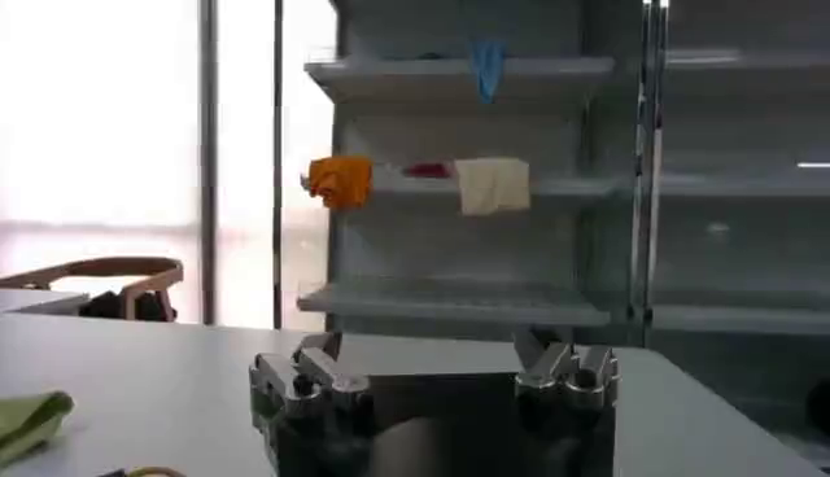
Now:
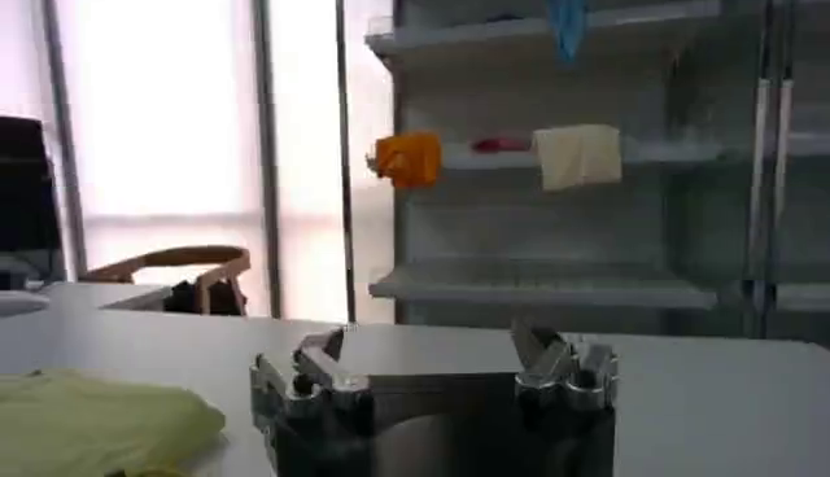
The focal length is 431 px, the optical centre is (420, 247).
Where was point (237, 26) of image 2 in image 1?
[183, 40]
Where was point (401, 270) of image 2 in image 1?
[333, 285]
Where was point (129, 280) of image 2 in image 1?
[45, 287]
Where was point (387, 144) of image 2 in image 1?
[320, 165]
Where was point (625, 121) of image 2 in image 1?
[541, 156]
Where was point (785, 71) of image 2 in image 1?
[656, 124]
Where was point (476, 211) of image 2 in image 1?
[407, 232]
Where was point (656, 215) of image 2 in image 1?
[568, 242]
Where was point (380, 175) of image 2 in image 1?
[313, 194]
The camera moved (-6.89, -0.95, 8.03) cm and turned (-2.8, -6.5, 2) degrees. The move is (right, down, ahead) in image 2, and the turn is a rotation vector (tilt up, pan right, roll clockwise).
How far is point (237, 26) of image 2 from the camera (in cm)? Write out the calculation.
Same point in image 1: (183, 40)
Lens distortion: small
With the camera's turn undone = (183, 40) rotated by (2.8, 6.5, -2) degrees = (231, 33)
Shift in y = 33 - 26 = 7 px, too small to triangulate
Estimated depth ≈ 192.0 cm
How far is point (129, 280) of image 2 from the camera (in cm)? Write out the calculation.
Same point in image 1: (45, 287)
Lens distortion: small
With the camera's turn undone = (45, 287) rotated by (2.8, 6.5, -2) degrees = (126, 274)
Shift in y = 274 - 280 = -6 px, too small to triangulate
Estimated depth ≈ 178.7 cm
